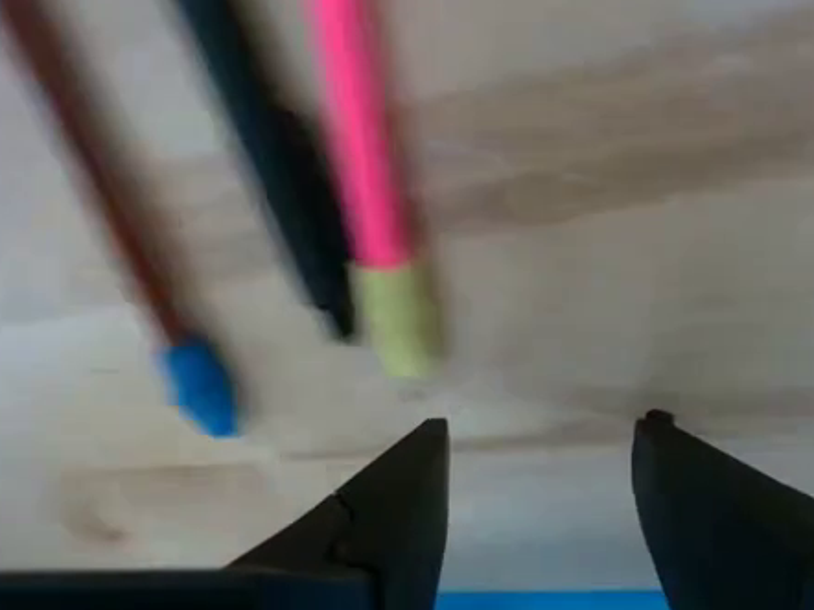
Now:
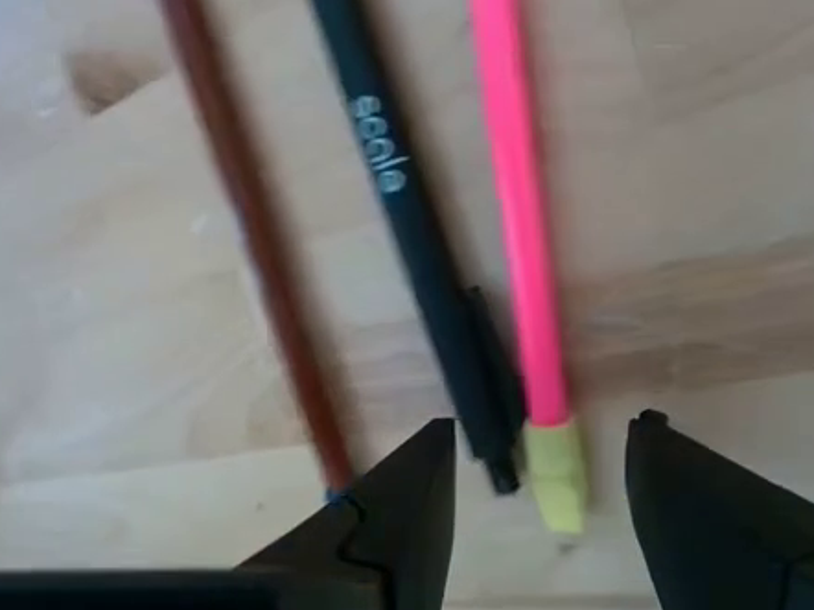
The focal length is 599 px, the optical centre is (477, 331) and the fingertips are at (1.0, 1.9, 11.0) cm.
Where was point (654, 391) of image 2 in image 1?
[497, 225]
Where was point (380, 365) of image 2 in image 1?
[204, 208]
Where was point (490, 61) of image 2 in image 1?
out of view
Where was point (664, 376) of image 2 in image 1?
[507, 209]
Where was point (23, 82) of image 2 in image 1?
out of view
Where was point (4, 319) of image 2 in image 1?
out of view
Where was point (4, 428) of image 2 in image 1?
out of view
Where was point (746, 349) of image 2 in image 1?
[594, 177]
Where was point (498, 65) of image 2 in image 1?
out of view
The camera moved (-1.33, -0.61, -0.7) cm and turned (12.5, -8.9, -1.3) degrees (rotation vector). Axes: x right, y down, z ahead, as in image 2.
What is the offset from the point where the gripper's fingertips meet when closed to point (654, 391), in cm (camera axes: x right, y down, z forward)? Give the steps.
Match in image 1: (497, 225)
Lens distortion: small
Without the rotation = (497, 225) rotated by (-12.5, 8.9, 1.3) degrees = (592, 358)
Shift in x = 592 - 654 = -62 px
Pixels from centre = 592 - 477 = 115 px
Depth = (focal length * move right - pixels from centre * move ahead) / shift = (599 * (-1.33) - 115 * (-0.7)) / (-62) = (-796.67 - (-80.5)) / (-62) = -716.17 / (-62) = 11.6 cm
Right of the camera = (x - centre x) * depth / focal length = (654 - 477) * 11.6 / 599 = 3.4 cm
Down from the camera = (y - centre y) * depth / focal length = (391 - 331) * 11.6 / 599 = 1.2 cm
From the fingertips = (right, down, depth) - fingertips = (3.4, 1.2, 11.6) - (1.0, 1.9, 11.0) = (2.4, -0.7, 0.6) cm
Between the fingers? maybe
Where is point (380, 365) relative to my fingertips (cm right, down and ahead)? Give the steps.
Match in image 1: (204, 208)
Lens distortion: small
Without the rotation = (204, 208) rotated by (-12.5, 8.9, 1.3) degrees = (315, 339)
Shift in x = 315 - 380 = -65 px
Pixels from centre = 315 - 477 = -162 px
Depth = (focal length * move right - pixels from centre * move ahead) / shift = (599 * (-1.33) - (-162) * (-0.7)) / (-65) = (-796.67 - 113.4) / (-65) = -910.07 / (-65) = 14.0 cm
Right of the camera = (x - centre x) * depth / focal length = (380 - 477) * 14.0 / 599 = -2.3 cm
Down from the camera = (y - centre y) * depth / focal length = (365 - 331) * 14.0 / 599 = 0.8 cm
From the fingertips = (right, down, depth) - fingertips = (-2.3, 0.8, 14.0) - (1.0, 1.9, 11.0) = (-3.3, -1.1, 3.0) cm
Between the fingers? no
